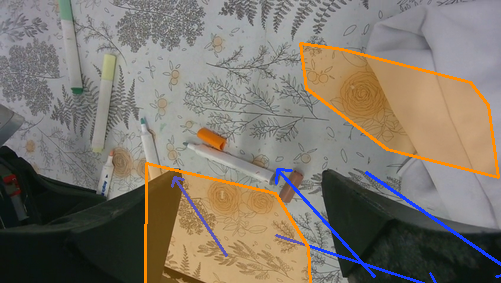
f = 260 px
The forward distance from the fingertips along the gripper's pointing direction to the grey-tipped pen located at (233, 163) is 0.068 metres.
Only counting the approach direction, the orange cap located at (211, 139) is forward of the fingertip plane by 0.092 metres.
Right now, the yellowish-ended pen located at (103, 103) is 0.260 metres from the gripper tips.
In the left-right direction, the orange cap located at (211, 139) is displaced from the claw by 0.042 metres left.
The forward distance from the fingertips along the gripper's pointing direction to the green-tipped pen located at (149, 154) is 0.095 metres.
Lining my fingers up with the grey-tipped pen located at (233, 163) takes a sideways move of 0.019 metres left.
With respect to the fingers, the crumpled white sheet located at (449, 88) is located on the right.
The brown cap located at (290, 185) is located 0.104 metres from the end effector's fingertips.
